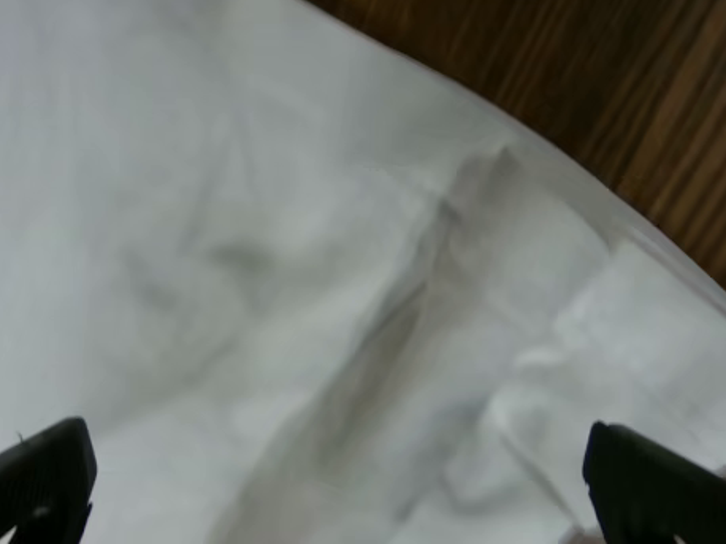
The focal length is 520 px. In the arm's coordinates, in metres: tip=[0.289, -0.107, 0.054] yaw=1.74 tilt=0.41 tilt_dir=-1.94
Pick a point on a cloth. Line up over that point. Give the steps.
Cloth: at (225, 243)
Going straight down, the gripper lands at: (427, 328)
Gap right in the picture ~ -0.070 m
Gap up in the picture ~ 0.020 m
Picture right, in the arm's axes = (cos(yaw), sin(yaw)) = (cos(1.74), sin(1.74)) = (-0.168, 0.986)
Picture up, in the arm's axes = (-sin(yaw), cos(yaw)) = (-0.986, -0.168)
Move = gap right * picture right + gap up * picture up = -0.070 * (-0.168, 0.986) + 0.020 * (-0.986, -0.168) = (-0.008, -0.072) m
New position = tip + move = (0.289, -0.107) + (-0.008, -0.072) = (0.281, -0.179) m
Distance to move = sqrt((-0.008)**2 + (-0.072)**2) = 0.072 m
Lined up already (within 0.02 m)? 0.072 >= 0.02, so no
